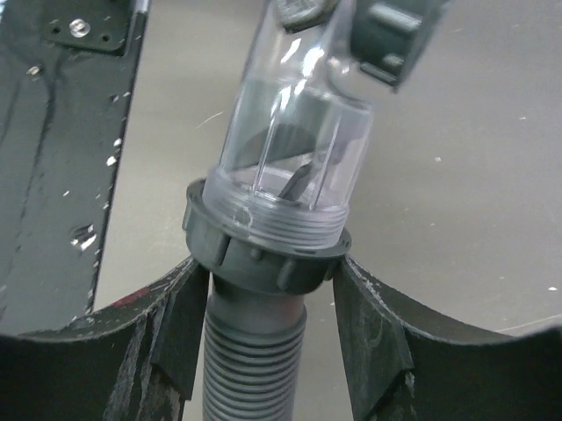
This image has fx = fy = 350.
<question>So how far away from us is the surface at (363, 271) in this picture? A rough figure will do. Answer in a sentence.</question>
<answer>The surface at (363, 271) lies at roughly 12 centimetres from the camera.</answer>
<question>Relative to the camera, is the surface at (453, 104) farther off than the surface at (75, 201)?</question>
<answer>yes</answer>
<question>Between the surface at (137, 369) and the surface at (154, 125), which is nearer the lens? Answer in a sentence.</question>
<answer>The nearer to the camera, of the surface at (154, 125) and the surface at (137, 369), is the surface at (137, 369).</answer>
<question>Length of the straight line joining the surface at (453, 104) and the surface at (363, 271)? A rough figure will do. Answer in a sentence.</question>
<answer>The surface at (453, 104) and the surface at (363, 271) are 29 centimetres apart.</answer>
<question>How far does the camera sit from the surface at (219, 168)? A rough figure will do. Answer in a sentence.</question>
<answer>The image puts the surface at (219, 168) at a depth of 12 centimetres.</answer>
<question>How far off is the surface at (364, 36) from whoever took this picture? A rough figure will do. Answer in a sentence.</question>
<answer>The z-distance from the camera to the surface at (364, 36) is 11 centimetres.</answer>
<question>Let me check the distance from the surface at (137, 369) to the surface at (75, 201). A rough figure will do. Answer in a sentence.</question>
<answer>distance from the surface at (137, 369) to the surface at (75, 201) is roughly 25 centimetres</answer>
